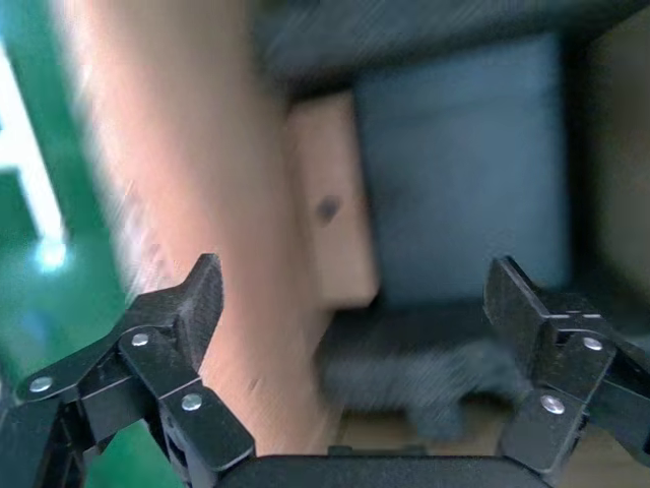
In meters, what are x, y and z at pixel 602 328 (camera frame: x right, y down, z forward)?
(0.072, 0.022, 0.113)

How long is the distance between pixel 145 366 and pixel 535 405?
0.270ft

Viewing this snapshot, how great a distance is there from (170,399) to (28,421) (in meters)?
0.026

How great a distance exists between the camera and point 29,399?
90 mm

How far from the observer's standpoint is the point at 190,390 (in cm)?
9.1

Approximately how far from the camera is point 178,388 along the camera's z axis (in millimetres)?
91

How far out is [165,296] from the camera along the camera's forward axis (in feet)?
0.429

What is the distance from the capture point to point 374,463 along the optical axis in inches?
2.85

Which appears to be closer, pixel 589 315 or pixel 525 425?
pixel 525 425

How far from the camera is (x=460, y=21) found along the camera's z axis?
0.971 feet

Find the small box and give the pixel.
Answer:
[333,203]

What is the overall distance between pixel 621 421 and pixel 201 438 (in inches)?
3.70

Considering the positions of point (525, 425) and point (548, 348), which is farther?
point (548, 348)

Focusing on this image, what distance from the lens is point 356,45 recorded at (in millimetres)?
314

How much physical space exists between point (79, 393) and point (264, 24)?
0.302 metres

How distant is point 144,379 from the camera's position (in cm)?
9.4

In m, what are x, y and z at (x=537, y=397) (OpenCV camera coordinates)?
(0.042, 0.030, 0.086)
